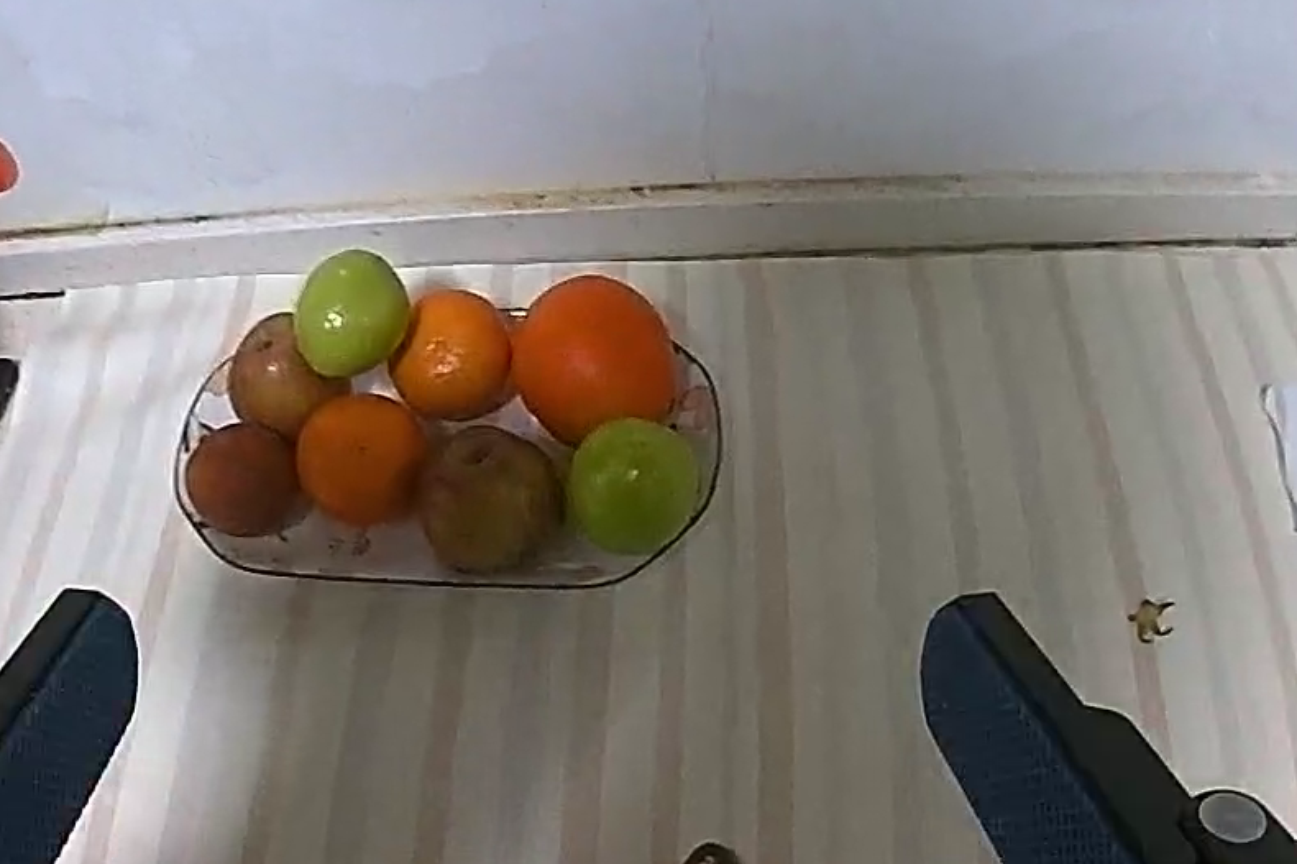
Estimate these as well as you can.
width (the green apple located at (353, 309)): 2 inches
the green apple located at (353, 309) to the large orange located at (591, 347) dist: 4 inches
